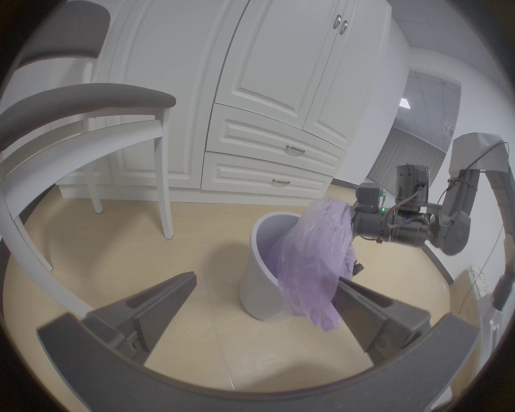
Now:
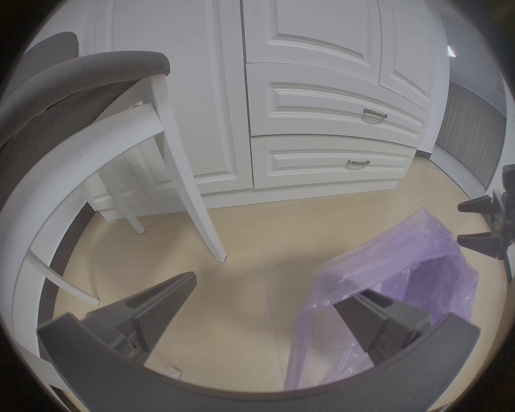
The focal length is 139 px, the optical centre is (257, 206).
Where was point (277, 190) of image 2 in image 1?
[218, 194]
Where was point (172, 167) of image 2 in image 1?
[158, 157]
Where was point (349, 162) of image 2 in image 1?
[274, 180]
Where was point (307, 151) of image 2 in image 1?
[243, 168]
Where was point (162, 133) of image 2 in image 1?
[160, 137]
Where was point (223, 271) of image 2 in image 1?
[169, 245]
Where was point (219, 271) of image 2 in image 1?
[166, 245]
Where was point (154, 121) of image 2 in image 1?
[158, 130]
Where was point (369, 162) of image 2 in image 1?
[290, 182]
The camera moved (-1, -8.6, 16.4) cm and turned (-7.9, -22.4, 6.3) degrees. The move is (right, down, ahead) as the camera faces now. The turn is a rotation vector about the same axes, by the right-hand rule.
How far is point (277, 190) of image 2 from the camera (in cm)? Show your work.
In image 1: (218, 194)
Lens distortion: small
Corrected for the turn = (218, 194) rotated by (7.9, 22.4, -6.3) degrees = (271, 176)
Shift in y = 176 - 190 = -14 px
Pixels from centre = 176 - 206 = -30 px
Depth = (focal length * move down - pixels from centre * move ahead) / shift = (139 * (-8.6) - (-30) * 16.4) / (-14) = (-1195.4 - (-492)) / (-14) = -703.4 / (-14) = 50.2 cm
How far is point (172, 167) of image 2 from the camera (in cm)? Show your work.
In image 1: (158, 157)
Lens distortion: too large to triangulate
Depth by eye: about 17.4 cm
